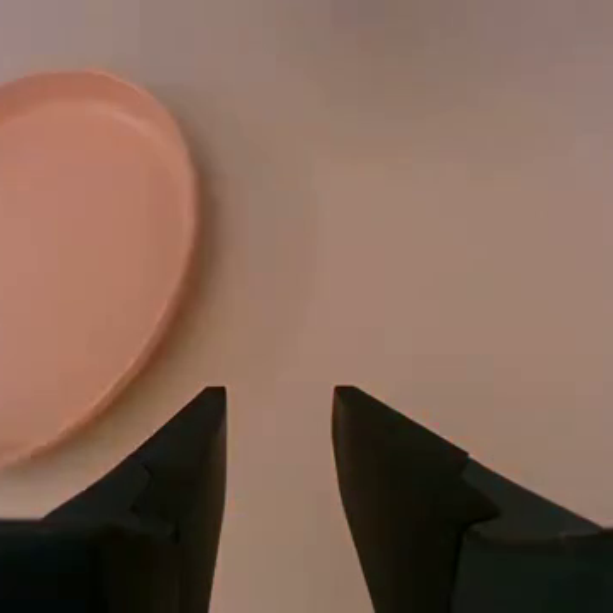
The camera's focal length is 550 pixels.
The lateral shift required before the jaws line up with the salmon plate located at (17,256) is 108 millimeters to the left.
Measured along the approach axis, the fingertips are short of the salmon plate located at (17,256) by 154 millimeters.
